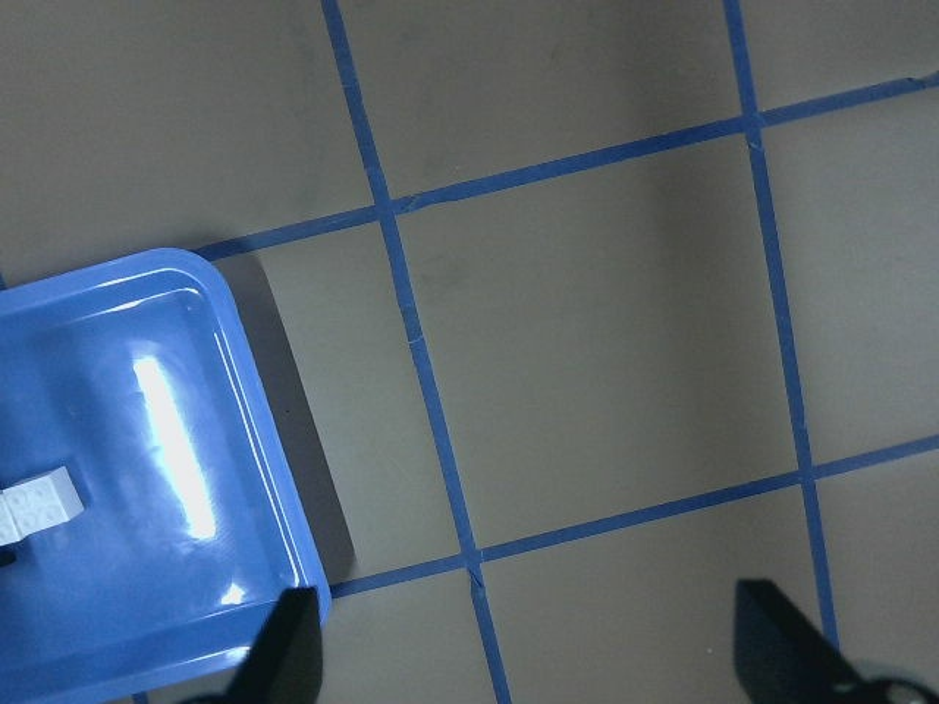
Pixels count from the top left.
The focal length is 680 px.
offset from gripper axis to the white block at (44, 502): 11.0 in left, 2.6 in down.
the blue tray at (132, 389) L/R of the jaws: Left.
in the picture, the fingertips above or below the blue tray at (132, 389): Below.
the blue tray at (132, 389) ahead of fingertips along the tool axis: 10.9 in.
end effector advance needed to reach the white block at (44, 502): 10.1 in.
